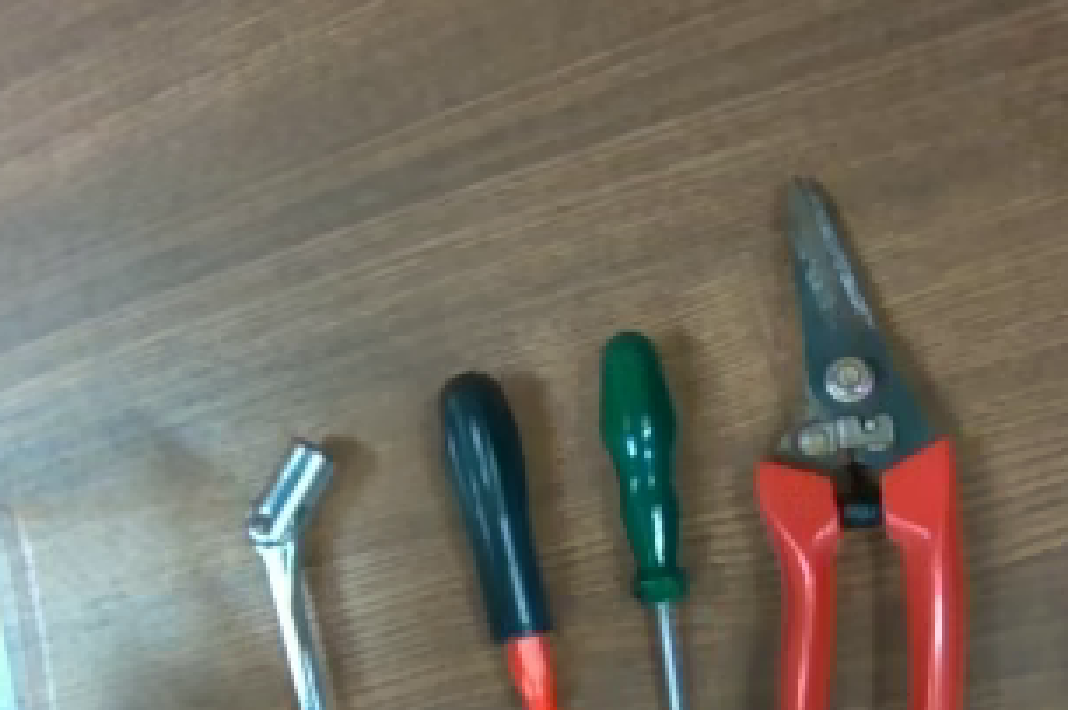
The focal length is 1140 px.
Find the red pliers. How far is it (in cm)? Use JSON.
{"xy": [856, 473], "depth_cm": 29.7}
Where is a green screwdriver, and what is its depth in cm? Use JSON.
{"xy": [639, 407], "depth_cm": 30.7}
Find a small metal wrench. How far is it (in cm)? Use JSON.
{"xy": [295, 491], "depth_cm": 33.7}
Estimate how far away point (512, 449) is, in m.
0.32
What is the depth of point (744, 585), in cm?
31.3
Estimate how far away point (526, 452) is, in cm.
33.3
